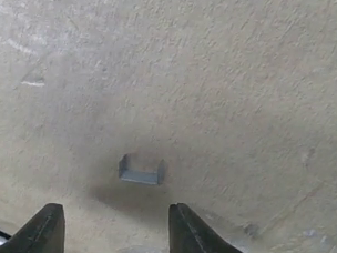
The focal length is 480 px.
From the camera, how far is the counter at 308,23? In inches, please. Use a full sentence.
Looking through the camera, the counter at 308,23 is about 5.1 inches away.
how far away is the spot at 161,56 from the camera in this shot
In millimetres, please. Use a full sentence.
The camera sees the spot at 161,56 at a depth of 139 millimetres.
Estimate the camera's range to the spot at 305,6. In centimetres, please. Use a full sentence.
The estimated depth of the spot at 305,6 from the camera is 12.7 centimetres.
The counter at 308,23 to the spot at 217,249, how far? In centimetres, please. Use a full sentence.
The distance from the counter at 308,23 to the spot at 217,249 is 6.3 centimetres.
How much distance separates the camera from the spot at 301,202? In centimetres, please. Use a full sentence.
Looking through the camera, the spot at 301,202 is about 14.7 centimetres away.
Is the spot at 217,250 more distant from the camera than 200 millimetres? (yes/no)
no
